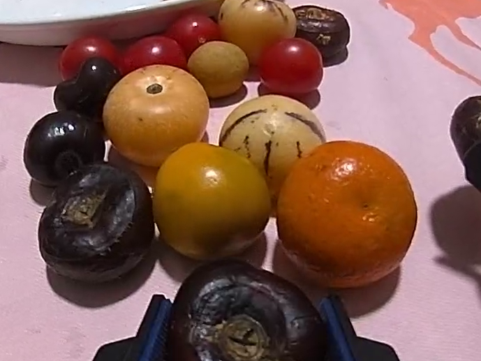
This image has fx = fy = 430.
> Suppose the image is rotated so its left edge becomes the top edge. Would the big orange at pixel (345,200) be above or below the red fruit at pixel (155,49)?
Below
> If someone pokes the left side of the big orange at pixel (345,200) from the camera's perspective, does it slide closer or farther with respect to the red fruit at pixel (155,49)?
Farther
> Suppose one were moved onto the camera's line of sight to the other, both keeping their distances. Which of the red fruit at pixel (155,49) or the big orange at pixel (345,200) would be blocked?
The red fruit
